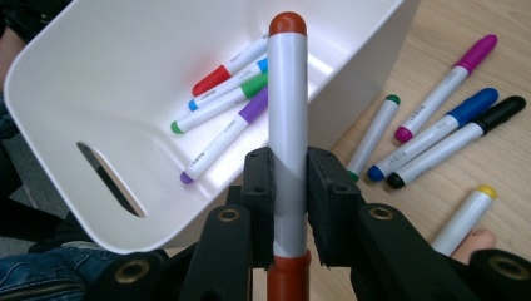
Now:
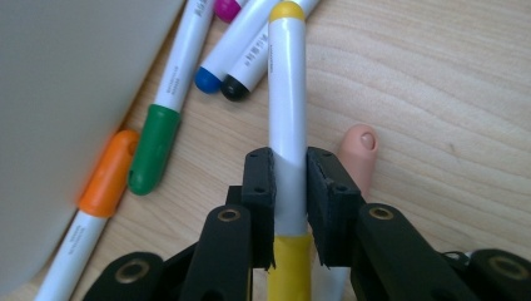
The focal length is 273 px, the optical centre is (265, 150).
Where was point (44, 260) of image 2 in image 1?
hidden
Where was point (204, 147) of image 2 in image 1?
hidden
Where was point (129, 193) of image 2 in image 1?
hidden
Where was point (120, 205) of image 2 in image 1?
hidden
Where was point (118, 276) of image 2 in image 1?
on the gripper
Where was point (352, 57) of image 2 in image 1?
[471, 183]
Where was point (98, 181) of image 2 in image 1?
hidden
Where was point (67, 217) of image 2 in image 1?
hidden
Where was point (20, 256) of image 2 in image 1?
hidden
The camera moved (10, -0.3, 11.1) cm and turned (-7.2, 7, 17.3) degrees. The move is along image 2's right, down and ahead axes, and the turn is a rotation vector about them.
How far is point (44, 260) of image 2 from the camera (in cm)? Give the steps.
Same point in image 1: hidden, so can't triangulate
Depth: about 14.2 cm
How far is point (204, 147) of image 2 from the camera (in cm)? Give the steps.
Same point in image 1: hidden, so can't triangulate
Depth: about 15.0 cm
